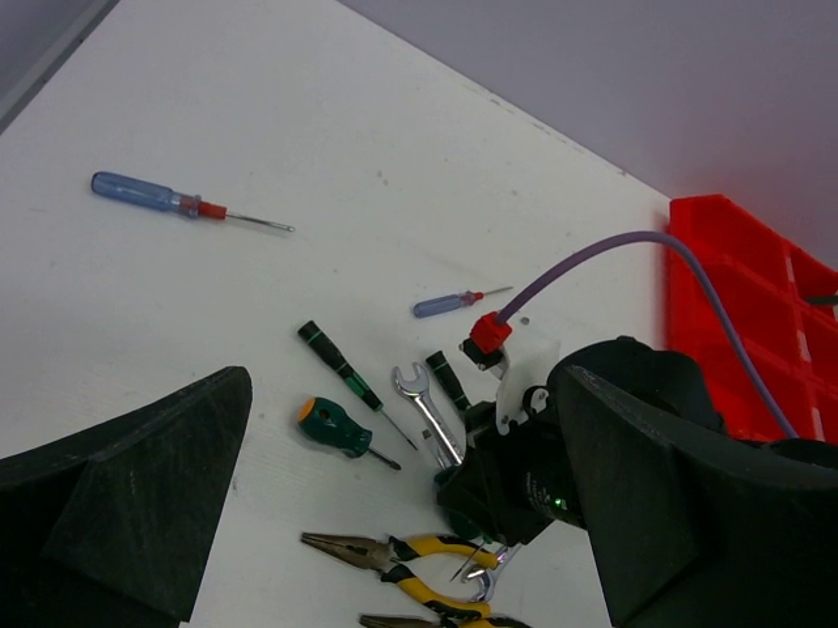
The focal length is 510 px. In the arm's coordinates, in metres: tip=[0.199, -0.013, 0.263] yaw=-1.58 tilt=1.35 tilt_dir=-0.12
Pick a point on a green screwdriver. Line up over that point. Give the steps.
Green screwdriver: at (327, 424)
Where the gripper would land: (257, 488)
Offset right in the picture ≈ 0.043 m
Offset up in the picture ≈ 0.046 m
Picture right, in the arm's axes = (cos(yaw), sin(yaw)) = (cos(-1.58), sin(-1.58)) = (-0.009, -1.000)
Picture up, in the arm's axes = (-sin(yaw), cos(yaw)) = (1.000, -0.009)
Move = offset right * picture right + offset up * picture up = 0.043 * (-0.009, -1.000) + 0.046 * (1.000, -0.009) = (0.046, -0.043) m
Target = tip + move = (0.199, -0.013) + (0.046, -0.043) = (0.245, -0.056) m
Distance to move = sqrt(0.046^2 + (-0.043)^2) = 0.063 m
Lined up before the move (within 0.02 m)? 0.063 >= 0.02, so no
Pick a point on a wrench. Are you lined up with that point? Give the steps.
Wrench: at (414, 391)
Where the gripper would land: (257, 488)
Offset right in the picture ≈ 0.128 m
Offset up in the picture ≈ 0.091 m
Picture right, in the arm's axes = (cos(yaw), sin(yaw)) = (cos(-1.58), sin(-1.58)) = (-0.009, -1.000)
Picture up, in the arm's axes = (-sin(yaw), cos(yaw)) = (1.000, -0.009)
Move = offset right * picture right + offset up * picture up = 0.128 * (-0.009, -1.000) + 0.091 * (1.000, -0.009) = (0.090, -0.129) m
Target = tip + move = (0.199, -0.013) + (0.090, -0.129) = (0.289, -0.142) m
Distance to move = sqrt(0.090^2 + (-0.129)^2) = 0.157 m
Lined up (within 0.02 m)? 0.157 >= 0.02, so no
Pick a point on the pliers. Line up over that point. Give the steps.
Pliers: at (388, 556)
Where the gripper would land: (257, 488)
Offset right in the picture ≈ 0.104 m
Offset up in the picture ≈ -0.047 m
Picture right, in the arm's axes = (cos(yaw), sin(yaw)) = (cos(-1.58), sin(-1.58)) = (-0.009, -1.000)
Picture up, in the arm's axes = (-sin(yaw), cos(yaw)) = (1.000, -0.009)
Move = offset right * picture right + offset up * picture up = 0.104 * (-0.009, -1.000) + (-0.047) * (1.000, -0.009) = (-0.048, -0.104) m
Target = tip + move = (0.199, -0.013) + (-0.048, -0.104) = (0.151, -0.117) m
Distance to move = sqrt((-0.048)^2 + (-0.104)^2) = 0.115 m
Lined up before the move (within 0.02 m)? 0.115 >= 0.02, so no
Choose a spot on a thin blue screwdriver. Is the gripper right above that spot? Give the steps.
Thin blue screwdriver: at (452, 301)
Where the gripper would land: (257, 488)
Offset right in the picture ≈ 0.168 m
Offset up in the picture ≈ 0.191 m
Picture right, in the arm's axes = (cos(yaw), sin(yaw)) = (cos(-1.58), sin(-1.58)) = (-0.009, -1.000)
Picture up, in the arm's axes = (-sin(yaw), cos(yaw)) = (1.000, -0.009)
Move = offset right * picture right + offset up * picture up = 0.168 * (-0.009, -1.000) + 0.191 * (1.000, -0.009) = (0.189, -0.170) m
Target = tip + move = (0.199, -0.013) + (0.189, -0.170) = (0.388, -0.183) m
Distance to move = sqrt(0.189^2 + (-0.170)^2) = 0.254 m
Lined up (within 0.02 m)? 0.254 >= 0.02, so no
